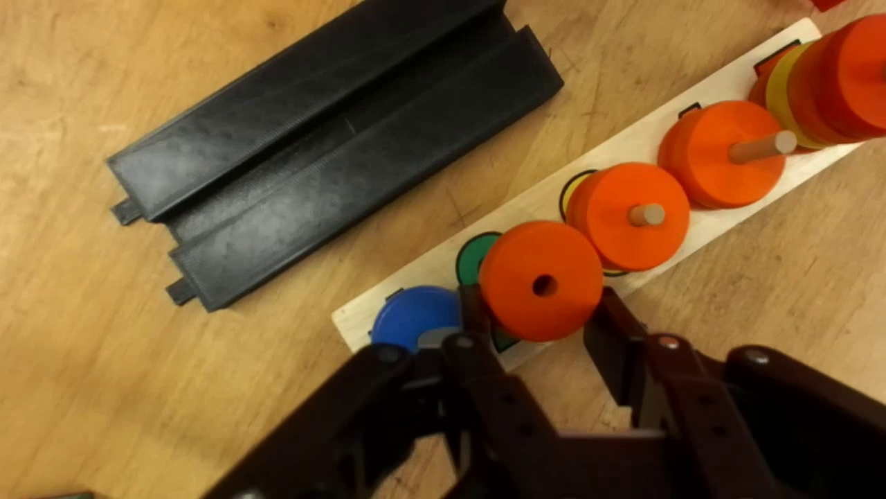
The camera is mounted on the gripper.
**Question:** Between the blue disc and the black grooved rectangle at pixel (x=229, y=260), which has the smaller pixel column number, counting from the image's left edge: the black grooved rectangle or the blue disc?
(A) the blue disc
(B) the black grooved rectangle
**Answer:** B

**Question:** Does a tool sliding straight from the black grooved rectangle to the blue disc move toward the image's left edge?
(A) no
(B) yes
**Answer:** A

